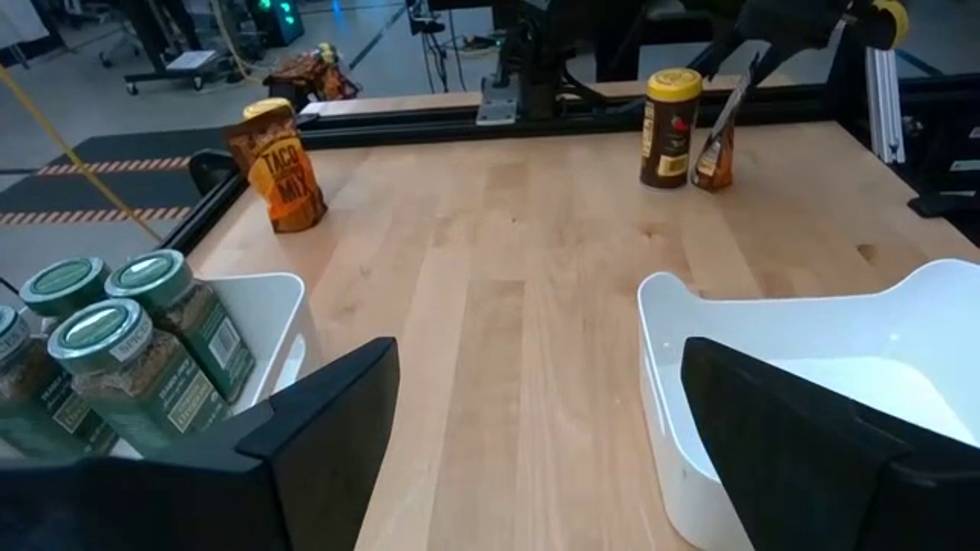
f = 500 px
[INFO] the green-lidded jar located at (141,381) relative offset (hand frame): 203 mm to the left, 88 mm down and 135 mm forward
